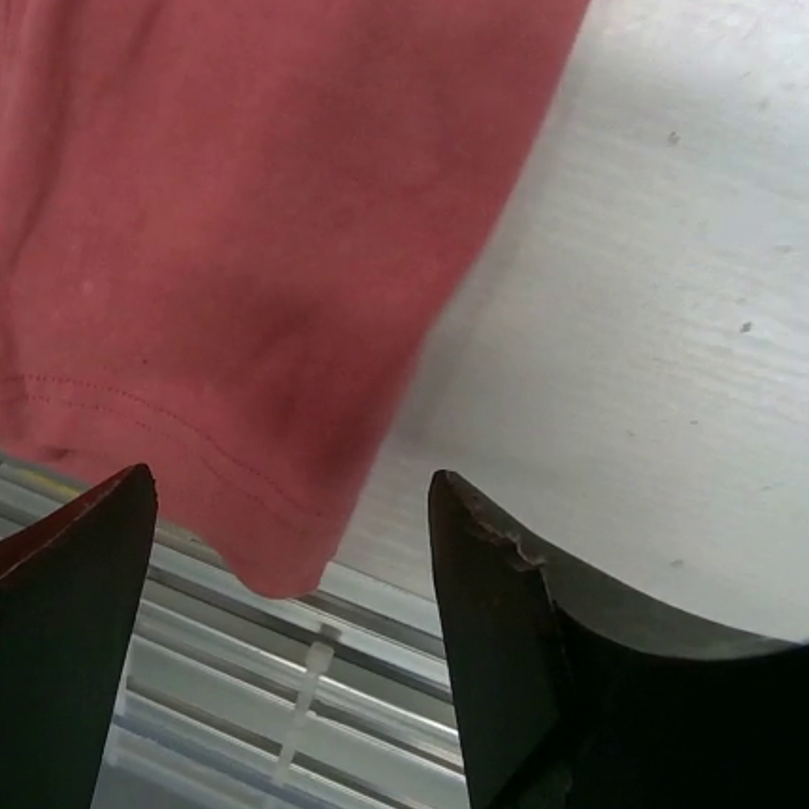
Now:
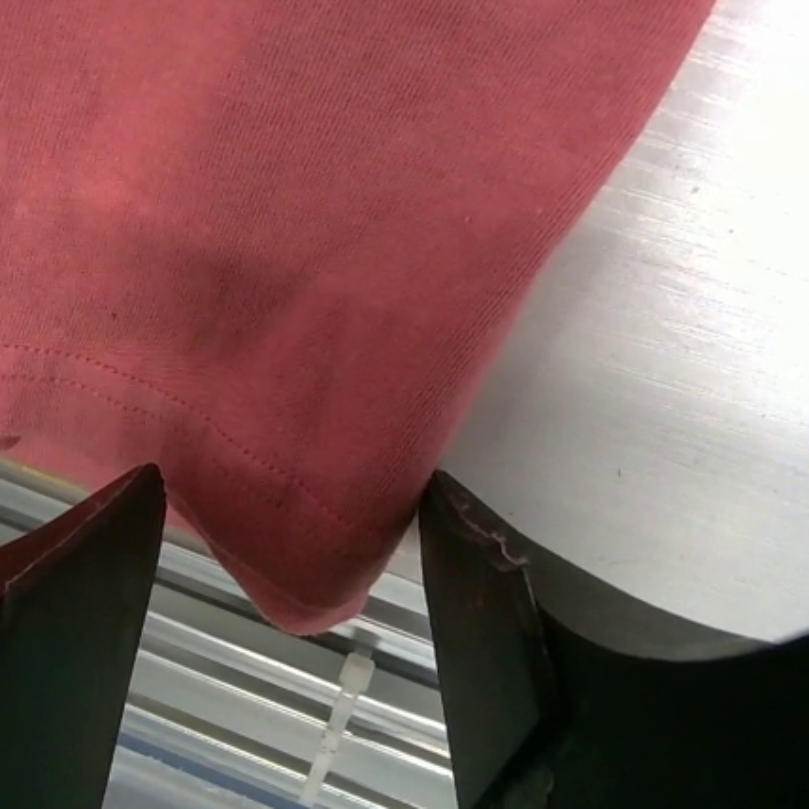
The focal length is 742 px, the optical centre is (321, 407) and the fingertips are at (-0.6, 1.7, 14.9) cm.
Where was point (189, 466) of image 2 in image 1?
[188, 474]
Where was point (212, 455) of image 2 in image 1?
[205, 465]
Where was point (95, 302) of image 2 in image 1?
[132, 352]
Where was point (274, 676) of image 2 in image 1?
[246, 658]
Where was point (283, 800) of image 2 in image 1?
[257, 780]
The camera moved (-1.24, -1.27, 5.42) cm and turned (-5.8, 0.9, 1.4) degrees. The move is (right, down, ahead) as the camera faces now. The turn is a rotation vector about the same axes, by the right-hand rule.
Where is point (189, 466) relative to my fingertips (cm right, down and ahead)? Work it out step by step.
In image 1: (188, 474)
Lens distortion: small
With the camera's turn undone = (188, 474) rotated by (5.8, -0.9, -1.4) degrees = (177, 402)
Parallax in y = 402 - 466 = -64 px
Pixels from centre = 402 - 407 = -5 px
Depth = (focal length * move down - pixels from centre * move ahead) / parallax = (742 * (-1.27) - (-5) * 5.42) / (-64) = (-942.34 - (-27.1)) / (-64) = -915.24 / (-64) = 14.3 cm
Right of the camera = (x - centre x) * depth / focal length = (189 - 321) * 14.3 / 742 = -2.5 cm
Down from the camera = (y - centre y) * depth / focal length = (466 - 407) * 14.3 / 742 = 1.1 cm
From the fingertips = (right, down, depth) - fingertips = (-2.5, 1.1, 14.3) - (-0.6, 1.7, 14.9) = (-1.9, -0.6, -0.6) cm
If I closed now, would that point be between the fingertips? yes
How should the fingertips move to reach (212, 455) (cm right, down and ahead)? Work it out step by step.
In image 1: (205, 465)
Lens distortion: small
With the camera's turn undone = (205, 465) rotated by (5.8, -0.9, -1.4) degrees = (194, 393)
Parallax in y = 393 - 455 = -62 px
Pixels from centre = 393 - 407 = -14 px
Depth = (focal length * move down - pixels from centre * move ahead) / parallax = (742 * (-1.27) - (-14) * 5.42) / (-62) = (-942.34 - (-75.88)) / (-62) = -866.46 / (-62) = 14.0 cm
Right of the camera = (x - centre x) * depth / focal length = (212 - 321) * 14.0 / 742 = -2.1 cm
Down from the camera = (y - centre y) * depth / focal length = (455 - 407) * 14.0 / 742 = 0.9 cm
From the fingertips = (right, down, depth) - fingertips = (-2.1, 0.9, 14.0) - (-0.6, 1.7, 14.9) = (-1.5, -0.8, -0.9) cm
If I closed now, would that point be between the fingertips? maybe
